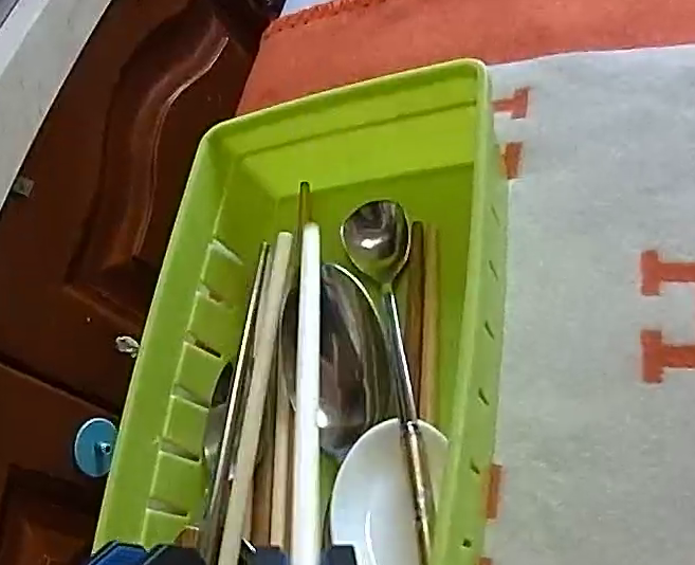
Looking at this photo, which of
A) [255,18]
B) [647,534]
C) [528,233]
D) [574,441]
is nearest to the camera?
[647,534]

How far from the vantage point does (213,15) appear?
1.602ft

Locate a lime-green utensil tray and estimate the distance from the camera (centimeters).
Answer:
(350,92), 22.6 centimeters

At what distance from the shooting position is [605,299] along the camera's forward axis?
193mm

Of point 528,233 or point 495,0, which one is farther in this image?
point 495,0

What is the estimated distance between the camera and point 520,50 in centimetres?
26.0

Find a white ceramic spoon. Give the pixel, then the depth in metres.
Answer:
(368, 505), 0.177 metres

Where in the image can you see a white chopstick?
[310, 357]

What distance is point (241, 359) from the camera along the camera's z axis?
0.23 metres

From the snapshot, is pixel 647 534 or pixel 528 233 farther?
pixel 528 233

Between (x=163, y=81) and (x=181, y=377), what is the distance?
0.959 feet

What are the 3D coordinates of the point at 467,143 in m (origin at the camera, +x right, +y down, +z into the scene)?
(0.044, -0.052, 0.233)

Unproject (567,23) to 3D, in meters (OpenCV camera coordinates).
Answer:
(0.096, -0.116, 0.256)

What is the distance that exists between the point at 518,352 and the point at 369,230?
2.77 inches

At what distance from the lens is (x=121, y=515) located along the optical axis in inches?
7.53

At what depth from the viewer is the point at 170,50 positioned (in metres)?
0.45

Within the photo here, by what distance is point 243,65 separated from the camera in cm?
51.8

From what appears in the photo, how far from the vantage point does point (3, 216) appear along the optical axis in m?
0.32

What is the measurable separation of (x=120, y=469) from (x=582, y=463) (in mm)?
146
